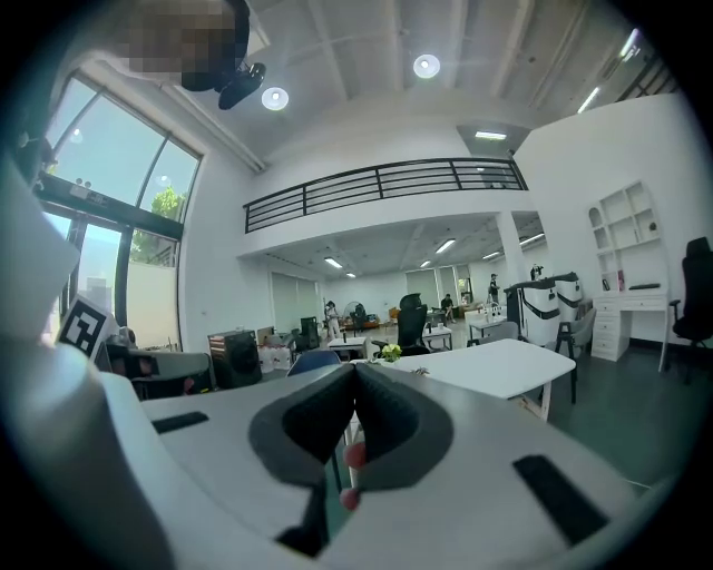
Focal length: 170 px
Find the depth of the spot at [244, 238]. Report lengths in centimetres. 315.8 centimetres
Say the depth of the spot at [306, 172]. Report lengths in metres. 3.246 metres
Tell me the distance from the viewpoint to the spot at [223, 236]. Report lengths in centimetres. 281.1 centimetres
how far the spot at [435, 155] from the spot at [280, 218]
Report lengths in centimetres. 351.9 centimetres
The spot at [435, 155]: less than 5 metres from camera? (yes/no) yes
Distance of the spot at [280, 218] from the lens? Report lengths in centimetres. 321.8 centimetres
